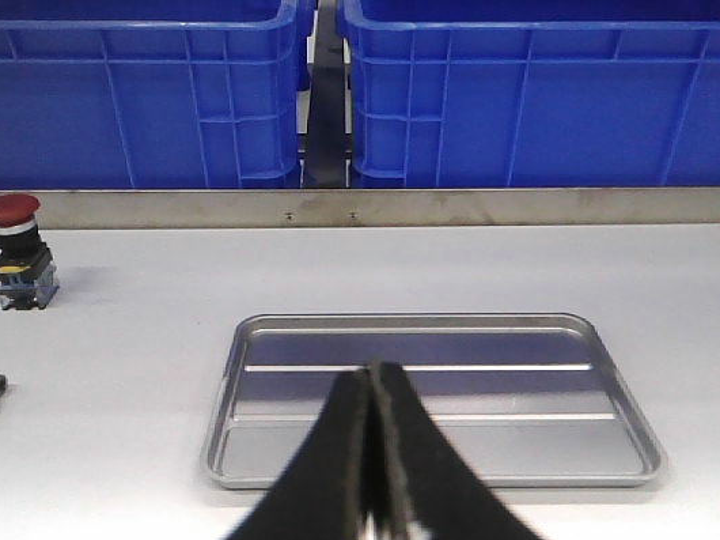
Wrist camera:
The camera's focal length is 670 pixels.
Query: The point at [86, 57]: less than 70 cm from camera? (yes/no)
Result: Yes.
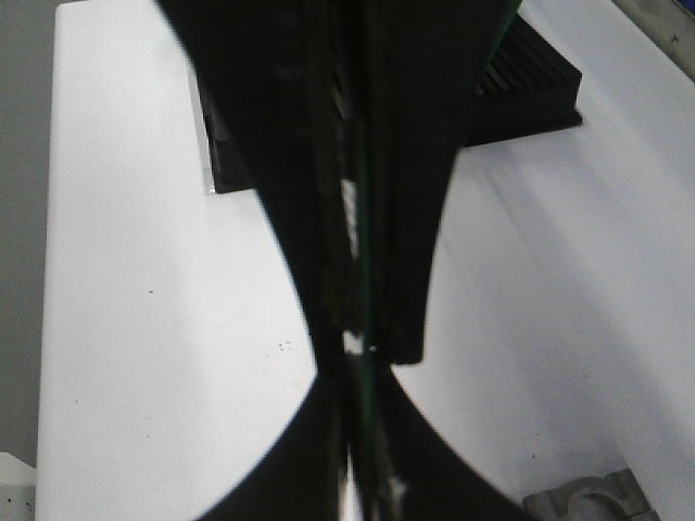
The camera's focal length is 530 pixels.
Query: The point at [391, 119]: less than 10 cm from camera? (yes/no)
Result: Yes.
